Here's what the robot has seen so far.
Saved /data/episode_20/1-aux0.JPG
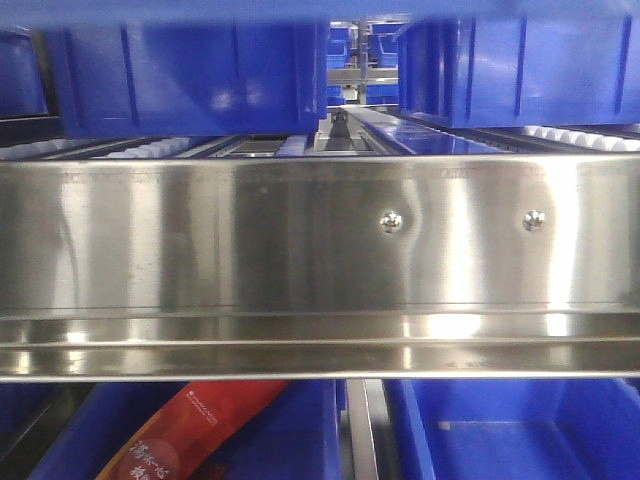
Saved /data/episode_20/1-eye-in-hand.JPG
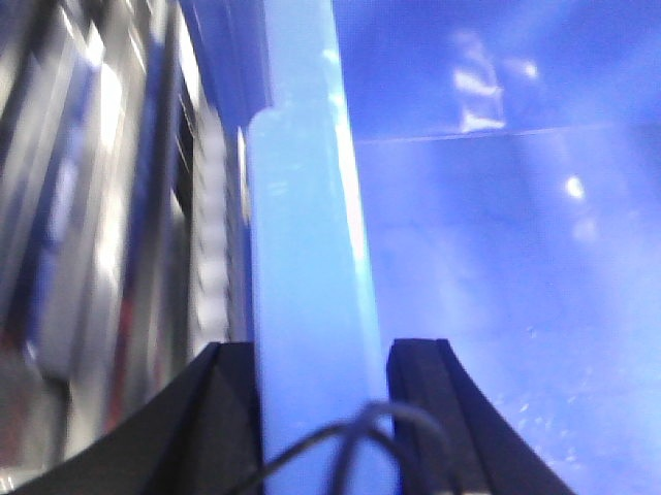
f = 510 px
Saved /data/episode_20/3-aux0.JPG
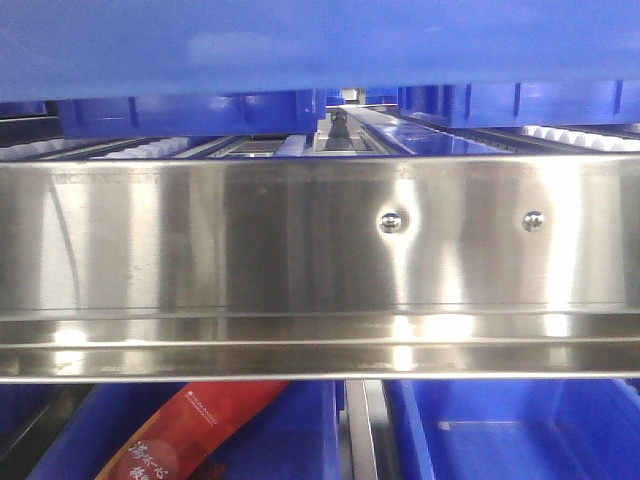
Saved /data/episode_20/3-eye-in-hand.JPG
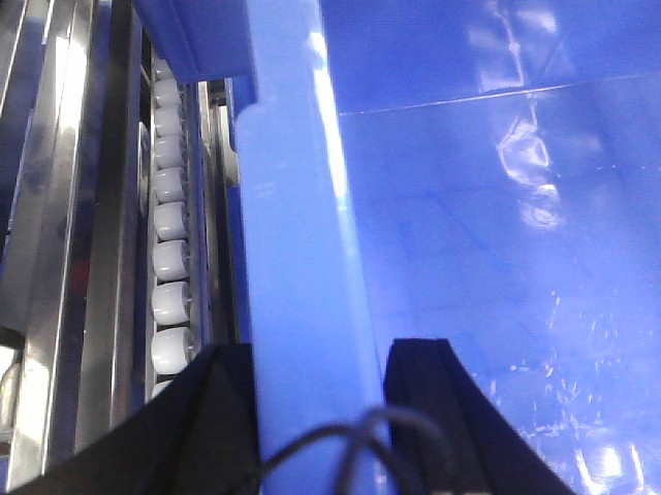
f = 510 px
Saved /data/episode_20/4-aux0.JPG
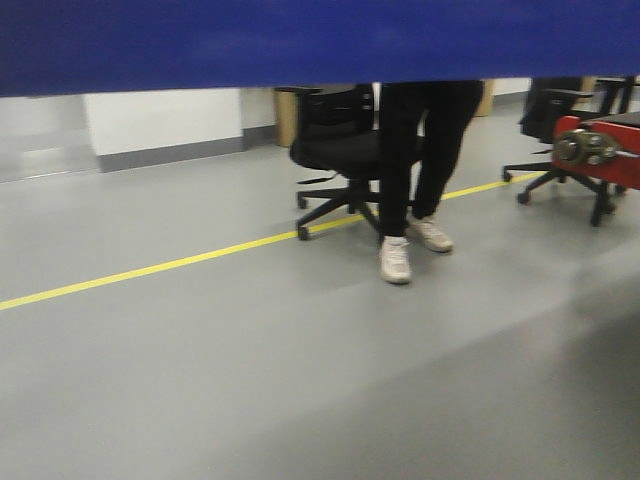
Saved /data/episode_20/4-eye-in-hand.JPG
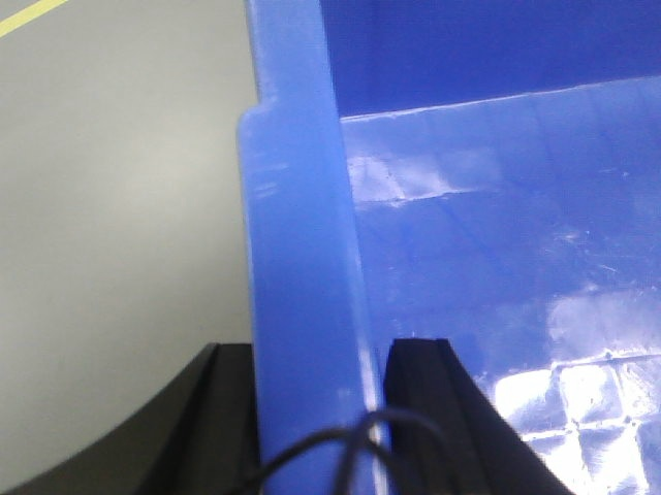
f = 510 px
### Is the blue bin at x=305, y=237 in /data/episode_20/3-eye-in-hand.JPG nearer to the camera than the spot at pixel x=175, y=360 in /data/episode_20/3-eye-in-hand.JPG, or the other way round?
the blue bin at x=305, y=237 in /data/episode_20/3-eye-in-hand.JPG

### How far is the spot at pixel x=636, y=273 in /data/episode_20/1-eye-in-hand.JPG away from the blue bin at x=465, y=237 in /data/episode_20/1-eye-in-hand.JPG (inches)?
about 3.9 inches

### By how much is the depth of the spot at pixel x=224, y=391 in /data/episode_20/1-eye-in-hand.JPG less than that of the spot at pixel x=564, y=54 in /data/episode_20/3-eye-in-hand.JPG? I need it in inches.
7.9 inches

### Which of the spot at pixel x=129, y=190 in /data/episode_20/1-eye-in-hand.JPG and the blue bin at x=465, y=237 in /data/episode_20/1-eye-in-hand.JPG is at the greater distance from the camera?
the spot at pixel x=129, y=190 in /data/episode_20/1-eye-in-hand.JPG

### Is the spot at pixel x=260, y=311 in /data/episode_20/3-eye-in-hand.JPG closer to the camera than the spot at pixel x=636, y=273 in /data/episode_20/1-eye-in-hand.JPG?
yes

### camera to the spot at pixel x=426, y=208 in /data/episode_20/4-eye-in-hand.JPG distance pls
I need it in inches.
about 10.8 inches

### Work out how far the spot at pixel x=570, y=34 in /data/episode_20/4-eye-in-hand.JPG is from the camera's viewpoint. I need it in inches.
about 9.9 inches

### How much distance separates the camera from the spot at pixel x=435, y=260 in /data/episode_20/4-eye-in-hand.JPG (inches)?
about 10.5 inches

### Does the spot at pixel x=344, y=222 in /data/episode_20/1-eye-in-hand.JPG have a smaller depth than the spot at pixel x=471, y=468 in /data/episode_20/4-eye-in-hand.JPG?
no

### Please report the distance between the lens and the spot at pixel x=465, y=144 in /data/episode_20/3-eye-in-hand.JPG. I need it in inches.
about 11.8 inches

